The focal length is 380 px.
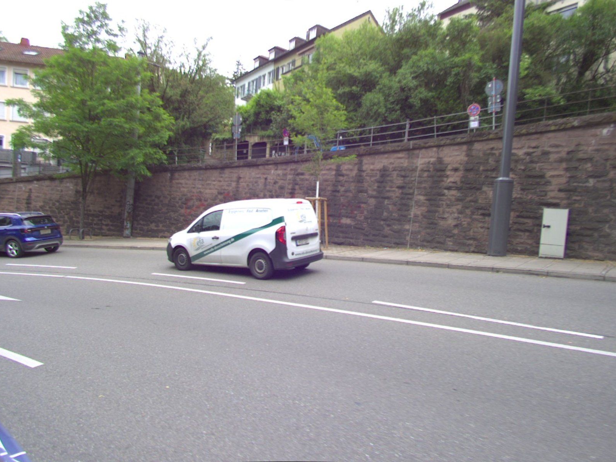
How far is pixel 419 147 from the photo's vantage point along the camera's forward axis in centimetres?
1446

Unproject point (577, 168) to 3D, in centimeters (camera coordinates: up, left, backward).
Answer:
(177, -781, -1151)

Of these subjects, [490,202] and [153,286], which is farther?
[490,202]

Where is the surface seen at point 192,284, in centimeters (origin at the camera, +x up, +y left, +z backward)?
(-114, 257, -840)

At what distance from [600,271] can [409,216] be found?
265 inches

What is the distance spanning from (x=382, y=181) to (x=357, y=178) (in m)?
1.08

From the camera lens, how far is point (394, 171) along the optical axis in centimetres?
1488

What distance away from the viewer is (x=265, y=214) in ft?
28.3

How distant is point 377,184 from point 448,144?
287 cm

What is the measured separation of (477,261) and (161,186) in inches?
624

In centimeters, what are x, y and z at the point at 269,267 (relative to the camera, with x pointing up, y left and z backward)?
(-79, 85, -848)

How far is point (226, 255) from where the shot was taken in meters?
9.17

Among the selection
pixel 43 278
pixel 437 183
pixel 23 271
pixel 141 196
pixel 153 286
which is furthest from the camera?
pixel 141 196

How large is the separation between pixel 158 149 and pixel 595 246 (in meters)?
17.3

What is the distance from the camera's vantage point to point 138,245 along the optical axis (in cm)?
1562

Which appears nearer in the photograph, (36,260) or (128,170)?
(36,260)

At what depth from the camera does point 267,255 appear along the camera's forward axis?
27.9 ft

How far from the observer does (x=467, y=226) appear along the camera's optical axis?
520 inches

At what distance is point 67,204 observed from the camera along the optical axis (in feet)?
69.4

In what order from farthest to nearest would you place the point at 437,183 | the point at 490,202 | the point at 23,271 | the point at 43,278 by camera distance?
1. the point at 437,183
2. the point at 490,202
3. the point at 23,271
4. the point at 43,278

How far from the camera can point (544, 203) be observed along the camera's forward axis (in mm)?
11866

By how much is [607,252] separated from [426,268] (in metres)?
5.32

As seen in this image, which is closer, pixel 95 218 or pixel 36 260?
pixel 36 260
